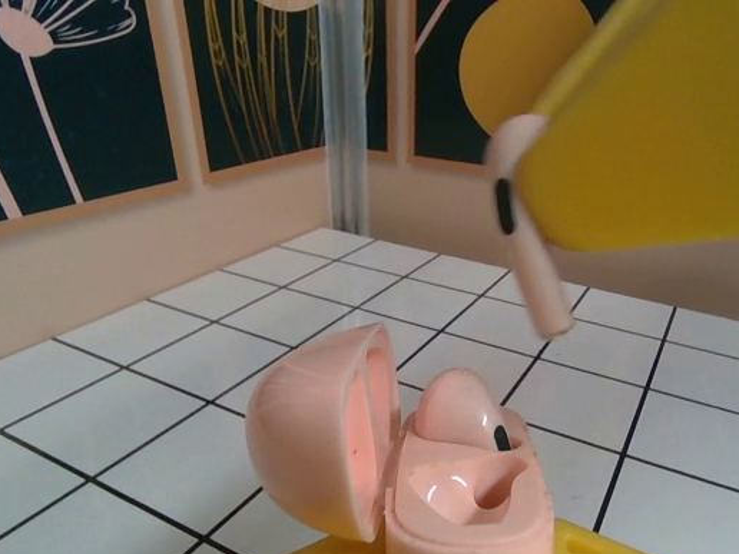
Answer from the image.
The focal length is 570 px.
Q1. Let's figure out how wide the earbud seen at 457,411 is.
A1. 13 millimeters.

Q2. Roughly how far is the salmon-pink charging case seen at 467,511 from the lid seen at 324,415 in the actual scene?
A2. 24 millimeters.

